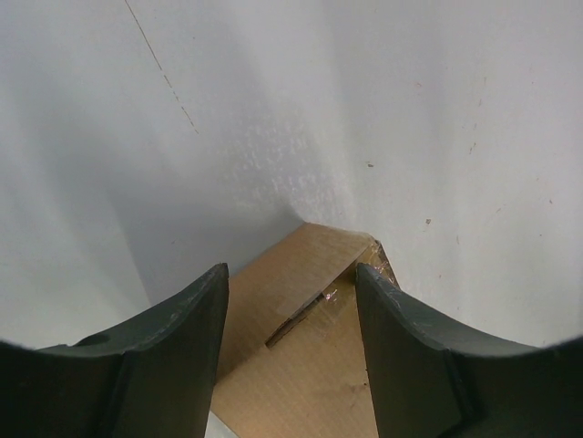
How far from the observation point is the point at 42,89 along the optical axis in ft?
0.421

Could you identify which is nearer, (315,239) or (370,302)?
(370,302)

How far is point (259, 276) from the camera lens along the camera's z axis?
0.169 meters

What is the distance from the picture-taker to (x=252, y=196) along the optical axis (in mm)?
176

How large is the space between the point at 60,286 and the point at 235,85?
114 millimetres

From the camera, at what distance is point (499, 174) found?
260 millimetres

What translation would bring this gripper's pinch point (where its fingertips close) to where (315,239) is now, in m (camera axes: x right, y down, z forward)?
(0.012, -0.009, 0.022)

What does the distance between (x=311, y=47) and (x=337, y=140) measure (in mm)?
47

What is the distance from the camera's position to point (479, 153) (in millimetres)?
245

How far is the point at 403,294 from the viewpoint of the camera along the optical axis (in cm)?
10.4

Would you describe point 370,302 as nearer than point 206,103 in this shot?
Yes

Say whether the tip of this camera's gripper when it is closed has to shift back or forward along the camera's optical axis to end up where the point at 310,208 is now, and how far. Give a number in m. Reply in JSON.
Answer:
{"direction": "forward", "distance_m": 0.043}

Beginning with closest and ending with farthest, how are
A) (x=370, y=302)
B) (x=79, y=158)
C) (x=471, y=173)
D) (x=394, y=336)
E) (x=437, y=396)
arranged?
(x=437, y=396) → (x=394, y=336) → (x=370, y=302) → (x=79, y=158) → (x=471, y=173)

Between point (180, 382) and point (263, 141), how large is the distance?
0.382ft

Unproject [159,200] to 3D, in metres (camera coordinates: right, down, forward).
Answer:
(-0.059, -0.009, 0.156)

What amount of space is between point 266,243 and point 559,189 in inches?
10.73

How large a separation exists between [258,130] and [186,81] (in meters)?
0.038

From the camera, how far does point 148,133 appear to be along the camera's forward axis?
14.8cm

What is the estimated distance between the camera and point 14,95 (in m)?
0.125

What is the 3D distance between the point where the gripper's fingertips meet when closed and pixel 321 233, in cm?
3.1

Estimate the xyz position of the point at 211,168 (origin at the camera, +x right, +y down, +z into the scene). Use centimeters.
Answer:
(-3.8, -2.4, 16.3)

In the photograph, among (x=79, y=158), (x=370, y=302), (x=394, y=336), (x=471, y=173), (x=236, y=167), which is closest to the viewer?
(x=394, y=336)

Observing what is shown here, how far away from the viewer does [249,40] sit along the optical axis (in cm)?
15.7

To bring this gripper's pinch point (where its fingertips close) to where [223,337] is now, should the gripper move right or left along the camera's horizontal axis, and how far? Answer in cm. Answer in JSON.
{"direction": "left", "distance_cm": 2.7}

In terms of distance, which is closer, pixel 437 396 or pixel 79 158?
pixel 437 396

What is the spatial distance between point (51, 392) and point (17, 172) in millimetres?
118

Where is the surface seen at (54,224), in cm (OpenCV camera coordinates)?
(-9.6, 0.1, 14.0)
